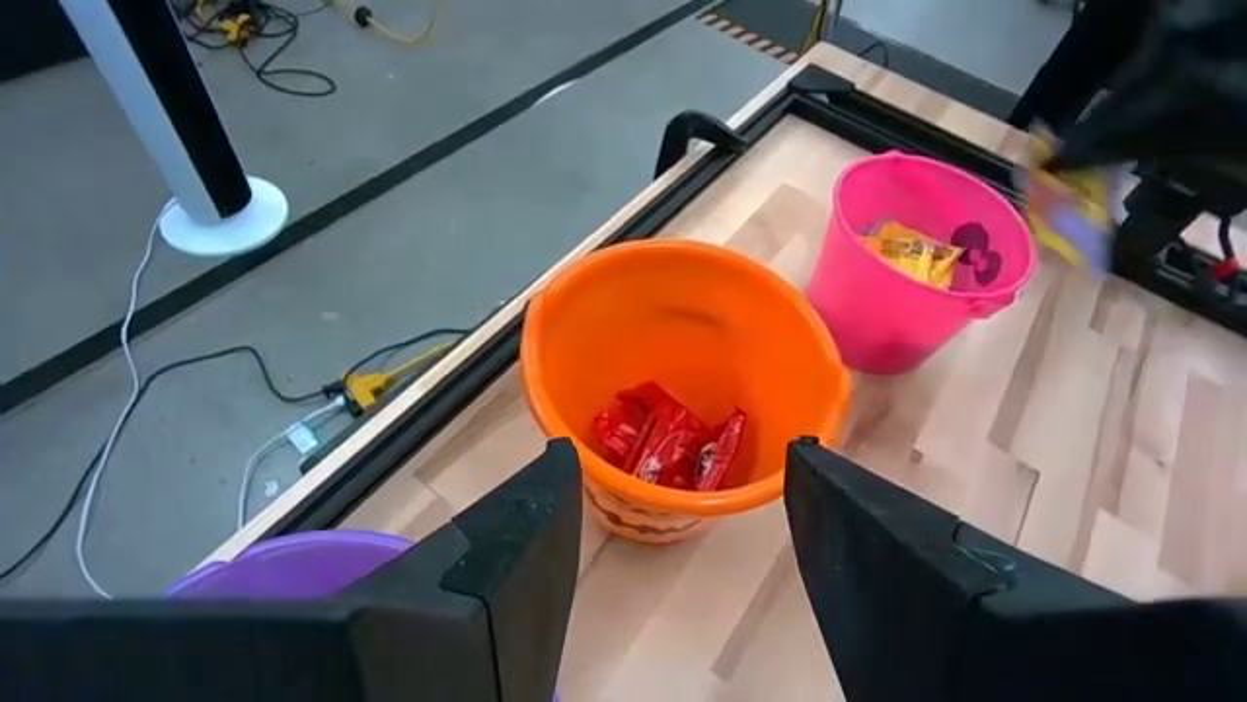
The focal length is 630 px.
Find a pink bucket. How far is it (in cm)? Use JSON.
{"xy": [893, 318], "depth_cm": 44.3}
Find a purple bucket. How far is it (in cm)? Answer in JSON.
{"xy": [301, 566], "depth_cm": 25.2}
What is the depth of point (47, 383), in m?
1.313
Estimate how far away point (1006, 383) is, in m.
0.515
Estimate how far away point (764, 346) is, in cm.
38.3
